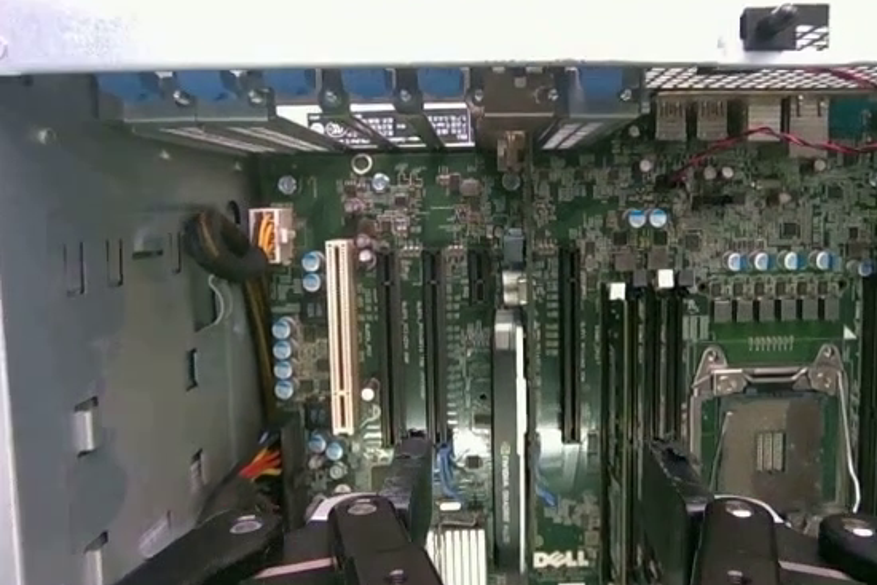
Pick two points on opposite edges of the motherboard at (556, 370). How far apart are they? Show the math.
Physical span: about 27.5 cm
Opposite edges: (291, 409), (875, 325)
Span in the image = sqrt((875 - 291)^2 + (409 - 325)^2) = 590 px
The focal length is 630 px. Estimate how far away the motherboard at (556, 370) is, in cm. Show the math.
Distance = focal length * physical span / span in the image = 630 * 27.5 / 590 = 29.4 cm
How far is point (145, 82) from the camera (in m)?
0.161
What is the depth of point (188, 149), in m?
0.224
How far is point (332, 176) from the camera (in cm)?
28.1
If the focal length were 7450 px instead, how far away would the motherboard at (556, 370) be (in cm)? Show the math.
Distance = focal length * physical span / span in the image = 7450 * 27.5 / 590 = 347.2 cm
